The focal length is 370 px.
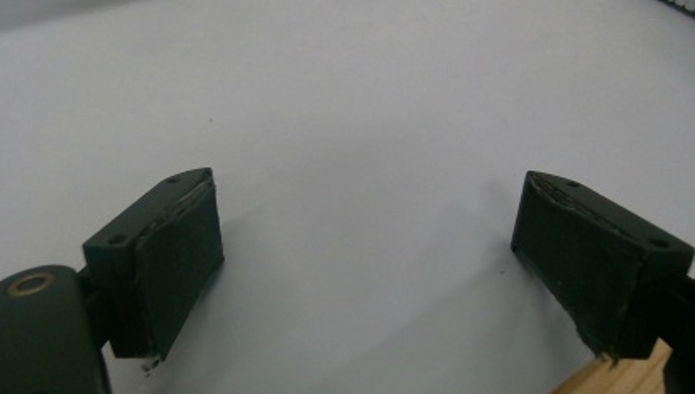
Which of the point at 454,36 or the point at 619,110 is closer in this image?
the point at 619,110

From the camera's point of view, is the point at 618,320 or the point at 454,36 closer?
the point at 618,320

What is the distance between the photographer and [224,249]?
10.0cm

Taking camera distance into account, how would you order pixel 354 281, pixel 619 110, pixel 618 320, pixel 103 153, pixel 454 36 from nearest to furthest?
pixel 618 320
pixel 354 281
pixel 103 153
pixel 619 110
pixel 454 36

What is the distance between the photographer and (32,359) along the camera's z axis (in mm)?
45

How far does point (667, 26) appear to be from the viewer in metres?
0.17

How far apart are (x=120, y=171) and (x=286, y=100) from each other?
60 mm

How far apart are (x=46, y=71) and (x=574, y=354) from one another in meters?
0.20

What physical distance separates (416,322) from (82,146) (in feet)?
0.39

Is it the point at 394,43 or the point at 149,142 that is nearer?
the point at 149,142

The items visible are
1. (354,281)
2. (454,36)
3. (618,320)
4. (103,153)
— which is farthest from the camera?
(454,36)

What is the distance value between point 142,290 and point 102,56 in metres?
0.13

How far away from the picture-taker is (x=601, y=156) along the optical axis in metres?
0.12

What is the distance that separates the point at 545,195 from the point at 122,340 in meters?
0.09

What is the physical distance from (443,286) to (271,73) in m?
0.10

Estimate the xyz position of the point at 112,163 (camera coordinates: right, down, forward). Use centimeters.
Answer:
(-7.5, -1.1, 11.5)

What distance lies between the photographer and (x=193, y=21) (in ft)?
0.53

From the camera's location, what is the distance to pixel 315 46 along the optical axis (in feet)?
0.50

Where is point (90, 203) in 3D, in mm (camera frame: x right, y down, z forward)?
(-76, 2, 106)

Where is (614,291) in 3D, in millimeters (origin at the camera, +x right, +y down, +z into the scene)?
(47, 17, 64)

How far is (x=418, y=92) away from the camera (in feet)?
0.46

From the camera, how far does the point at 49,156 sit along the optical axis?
0.12 meters

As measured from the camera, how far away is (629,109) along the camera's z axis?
5.45 inches
